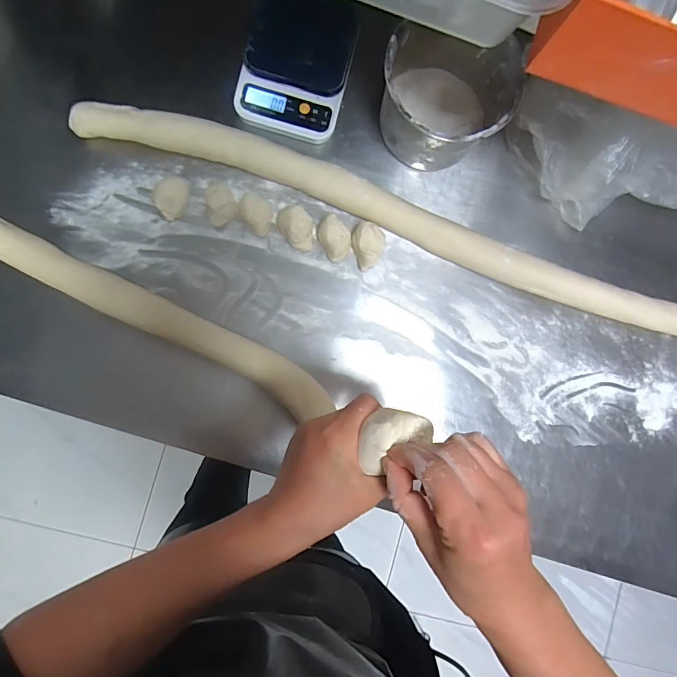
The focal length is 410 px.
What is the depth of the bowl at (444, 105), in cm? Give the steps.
Opposite edges: (424, 27), (424, 171)
Real span ≈ 18.2 cm
Apparent span = 171 − 27 = 144 px
Distance = focal length × real span ÷ apparent span = 410 × 18.2 ÷ 144 = 51.8 cm
